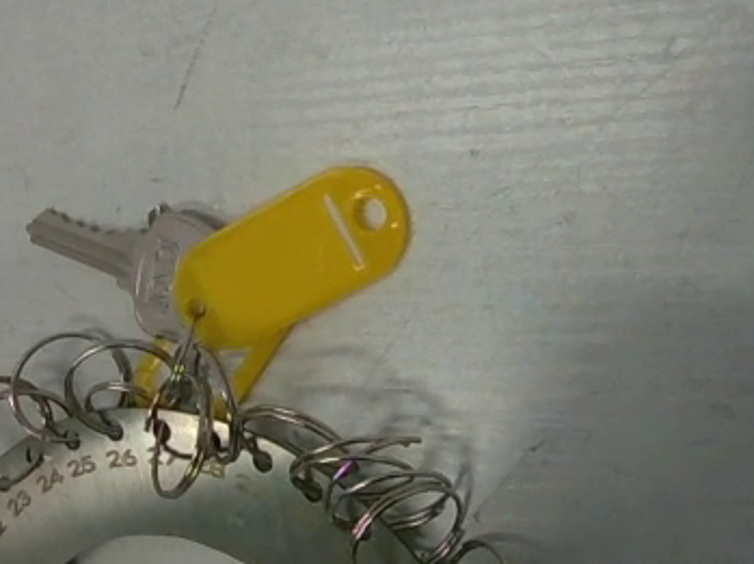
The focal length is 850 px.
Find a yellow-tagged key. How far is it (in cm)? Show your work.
Pixel: (333, 234)
Opposite edges: (265, 206), (320, 308)
Size in pixels = sqrt((320 - 265)^2 + (308 - 206)^2) = 116 px
Actual size: about 2.0 cm
Distance from the camera = focal length * actual size / size in pixels = 850 * 2.0 / 116 = 14.7 cm
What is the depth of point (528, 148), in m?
0.137
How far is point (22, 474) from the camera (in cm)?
17.8
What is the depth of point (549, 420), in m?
0.143
